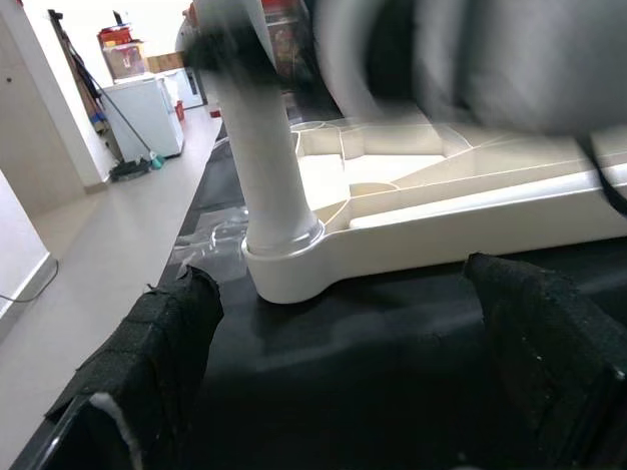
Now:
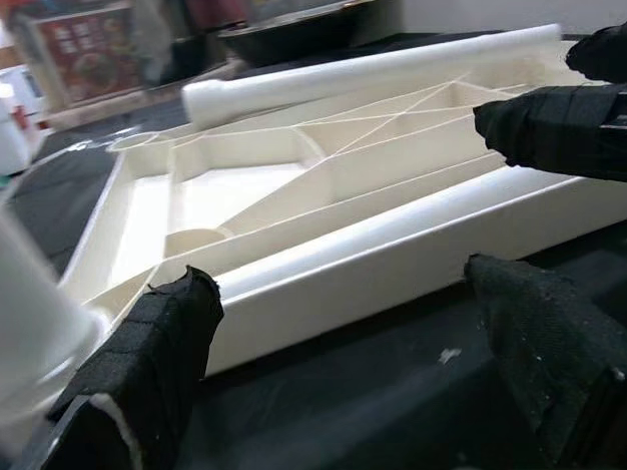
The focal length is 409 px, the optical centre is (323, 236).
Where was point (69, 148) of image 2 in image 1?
hidden
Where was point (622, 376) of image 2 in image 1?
on the gripper
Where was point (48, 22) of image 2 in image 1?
hidden
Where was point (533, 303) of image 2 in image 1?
on the gripper
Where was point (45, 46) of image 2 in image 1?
hidden
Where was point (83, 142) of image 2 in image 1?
hidden
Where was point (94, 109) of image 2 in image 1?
hidden
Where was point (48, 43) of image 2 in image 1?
hidden
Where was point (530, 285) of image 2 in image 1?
on the gripper
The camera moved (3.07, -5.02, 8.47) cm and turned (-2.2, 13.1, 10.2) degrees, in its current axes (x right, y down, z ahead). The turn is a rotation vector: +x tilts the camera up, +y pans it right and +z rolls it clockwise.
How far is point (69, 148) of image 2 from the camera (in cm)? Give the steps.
Same point in image 1: hidden, so can't triangulate
Estimated depth: about 64.8 cm
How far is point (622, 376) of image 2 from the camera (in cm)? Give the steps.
Same point in image 1: it moves with the camera, so can't triangulate
Estimated depth: about 5.8 cm
